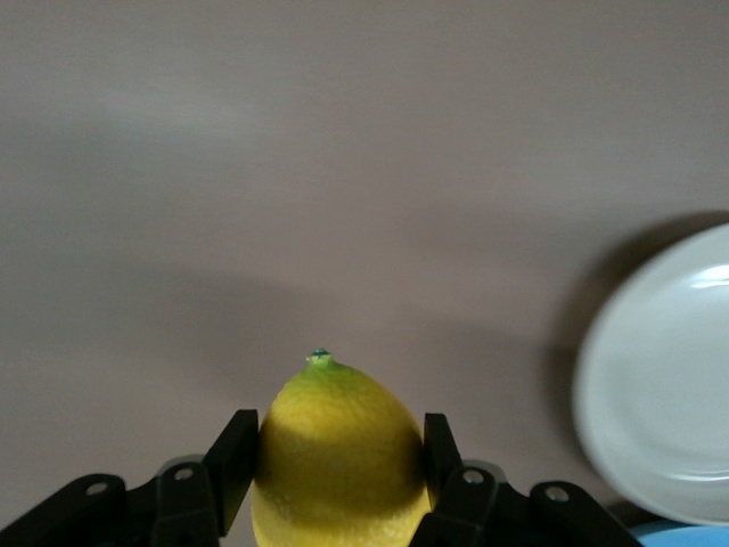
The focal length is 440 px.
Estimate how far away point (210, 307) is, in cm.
28.4
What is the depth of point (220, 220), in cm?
27.2
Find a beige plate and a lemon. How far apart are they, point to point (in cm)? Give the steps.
Beige plate: at (666, 382), depth ≈ 27.5 cm
Lemon: at (338, 456), depth ≈ 12.9 cm
Gap across the image ≈ 19.7 cm
Depth gap = 27.5 - 12.9 = 14.6 cm
Straight-line distance = √(gap across the image² + depth gap²) = √(19.7² + 14.6²) = 24.5 cm
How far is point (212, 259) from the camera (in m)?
0.277
